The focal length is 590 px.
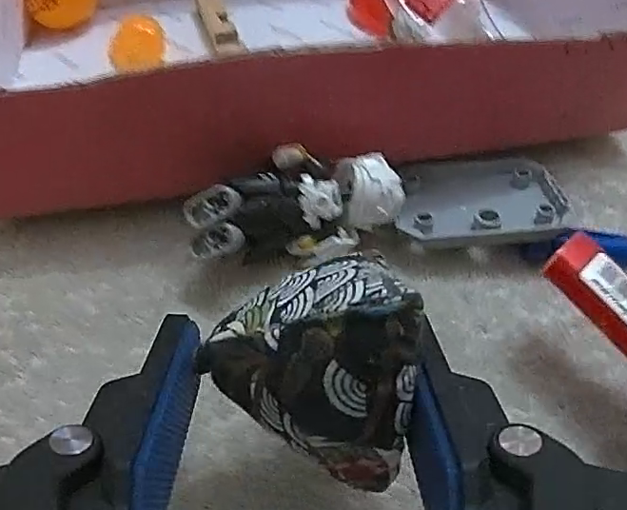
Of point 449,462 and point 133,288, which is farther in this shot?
point 133,288

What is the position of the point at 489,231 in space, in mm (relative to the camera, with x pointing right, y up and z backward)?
(59, 7, -189)

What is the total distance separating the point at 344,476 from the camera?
0.354 feet

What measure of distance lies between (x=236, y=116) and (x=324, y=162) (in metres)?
0.037

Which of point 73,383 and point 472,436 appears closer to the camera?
point 472,436

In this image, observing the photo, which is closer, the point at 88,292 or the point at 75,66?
the point at 88,292

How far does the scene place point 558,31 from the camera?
27.7 cm

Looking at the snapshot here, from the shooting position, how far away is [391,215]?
183mm

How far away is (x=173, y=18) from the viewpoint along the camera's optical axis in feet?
0.904

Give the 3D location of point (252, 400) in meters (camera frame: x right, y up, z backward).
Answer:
(-0.011, -0.027, -0.106)

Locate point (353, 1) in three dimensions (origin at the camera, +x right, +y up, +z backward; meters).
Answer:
(0.022, 0.132, -0.284)

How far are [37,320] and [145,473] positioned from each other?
0.110m

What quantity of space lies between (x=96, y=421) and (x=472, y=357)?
12.2 cm

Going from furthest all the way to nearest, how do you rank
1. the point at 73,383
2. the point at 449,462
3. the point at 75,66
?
1. the point at 75,66
2. the point at 73,383
3. the point at 449,462

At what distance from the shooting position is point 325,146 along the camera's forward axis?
0.194 m

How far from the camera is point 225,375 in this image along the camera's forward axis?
4.24 inches

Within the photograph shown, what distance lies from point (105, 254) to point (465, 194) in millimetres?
130

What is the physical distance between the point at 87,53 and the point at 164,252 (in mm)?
126

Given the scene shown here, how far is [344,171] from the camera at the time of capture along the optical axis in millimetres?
181

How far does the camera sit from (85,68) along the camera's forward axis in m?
0.241

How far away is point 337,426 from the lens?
3.94 inches

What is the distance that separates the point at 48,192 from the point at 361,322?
12.9 cm

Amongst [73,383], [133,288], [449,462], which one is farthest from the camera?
[133,288]
